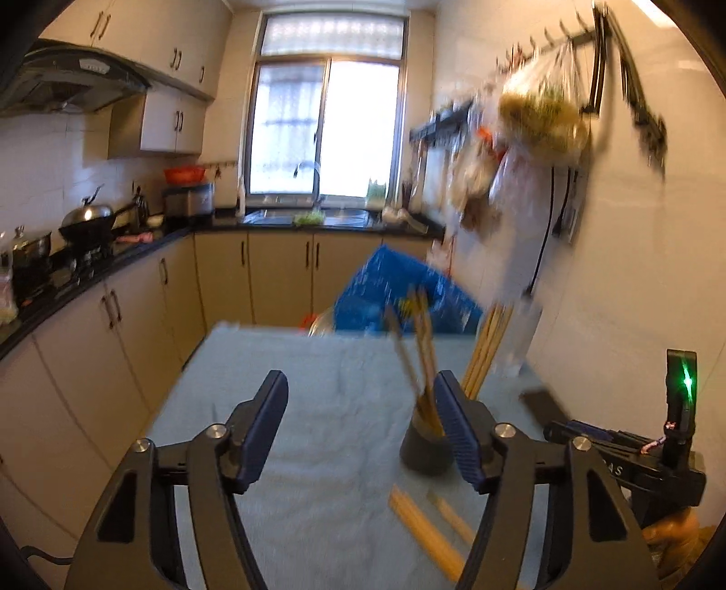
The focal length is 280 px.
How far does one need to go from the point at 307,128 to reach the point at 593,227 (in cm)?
196.0

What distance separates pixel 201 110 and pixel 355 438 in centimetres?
224.1

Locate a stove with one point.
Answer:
(92, 255)

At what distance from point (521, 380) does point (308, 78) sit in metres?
2.277

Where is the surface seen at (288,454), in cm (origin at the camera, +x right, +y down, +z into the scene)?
(-9.5, 19.9, 31.8)

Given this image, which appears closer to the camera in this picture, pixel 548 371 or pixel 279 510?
pixel 279 510

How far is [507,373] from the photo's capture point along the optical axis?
513 millimetres

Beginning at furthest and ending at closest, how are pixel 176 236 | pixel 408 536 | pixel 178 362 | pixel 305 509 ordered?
1. pixel 178 362
2. pixel 176 236
3. pixel 305 509
4. pixel 408 536

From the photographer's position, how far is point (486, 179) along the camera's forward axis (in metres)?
0.838

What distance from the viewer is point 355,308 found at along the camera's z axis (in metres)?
0.808

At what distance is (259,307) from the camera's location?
5.234ft

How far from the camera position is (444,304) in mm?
701

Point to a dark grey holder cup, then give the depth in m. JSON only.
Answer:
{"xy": [424, 449], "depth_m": 0.285}

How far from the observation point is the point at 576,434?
0.165 meters

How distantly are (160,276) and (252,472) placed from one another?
4.580ft

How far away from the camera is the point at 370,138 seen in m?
1.799

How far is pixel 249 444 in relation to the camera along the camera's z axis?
0.237 feet

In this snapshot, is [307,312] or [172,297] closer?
[172,297]

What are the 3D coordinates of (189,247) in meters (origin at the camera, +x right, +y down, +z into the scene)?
(-0.978, -0.312, 1.348)

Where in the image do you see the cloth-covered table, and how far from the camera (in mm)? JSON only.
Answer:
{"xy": [317, 408], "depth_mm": 405}

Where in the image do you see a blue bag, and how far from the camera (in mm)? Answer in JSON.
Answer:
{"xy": [399, 295], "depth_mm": 891}
